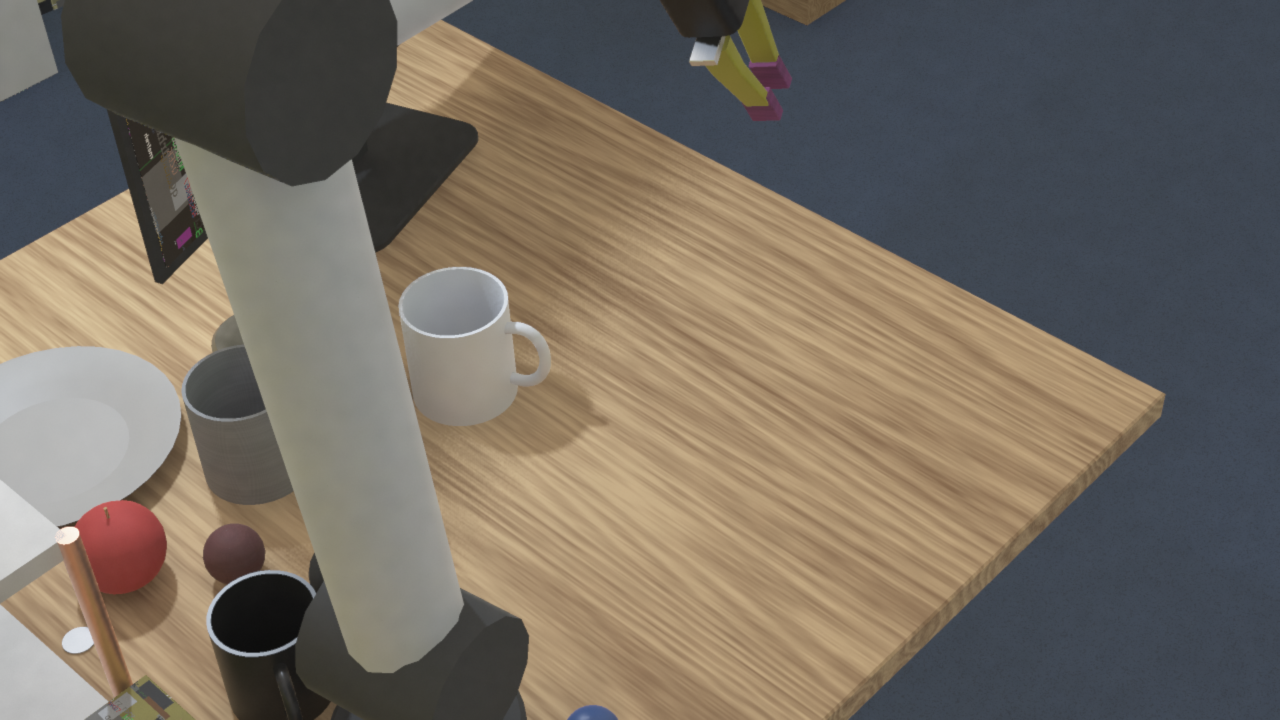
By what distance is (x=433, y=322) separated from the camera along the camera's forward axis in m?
1.600

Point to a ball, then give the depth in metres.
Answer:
(233, 552), 1.420 metres

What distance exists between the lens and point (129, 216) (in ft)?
5.930

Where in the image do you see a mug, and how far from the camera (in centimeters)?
[236, 443], 146.6 centimeters

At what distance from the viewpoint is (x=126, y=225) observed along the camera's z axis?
1.797m

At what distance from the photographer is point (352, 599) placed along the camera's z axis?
1143 millimetres

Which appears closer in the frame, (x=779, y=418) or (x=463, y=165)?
(x=779, y=418)

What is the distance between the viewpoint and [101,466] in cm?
154.8

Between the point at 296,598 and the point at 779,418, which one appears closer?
the point at 296,598

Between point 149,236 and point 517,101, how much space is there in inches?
19.89

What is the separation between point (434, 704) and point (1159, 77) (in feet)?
8.448

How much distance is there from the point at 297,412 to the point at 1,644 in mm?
510

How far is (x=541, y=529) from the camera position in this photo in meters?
1.482

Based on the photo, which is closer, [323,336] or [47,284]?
[323,336]

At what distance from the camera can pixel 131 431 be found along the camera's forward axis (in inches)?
62.07

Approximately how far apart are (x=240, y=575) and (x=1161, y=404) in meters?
0.776

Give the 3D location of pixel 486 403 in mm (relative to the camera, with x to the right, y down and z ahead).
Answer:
(-129, 37, 1564)

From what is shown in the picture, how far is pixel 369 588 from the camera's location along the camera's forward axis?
113.0 centimetres

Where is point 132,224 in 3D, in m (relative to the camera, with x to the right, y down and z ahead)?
(-0.492, -0.131, 1.798)
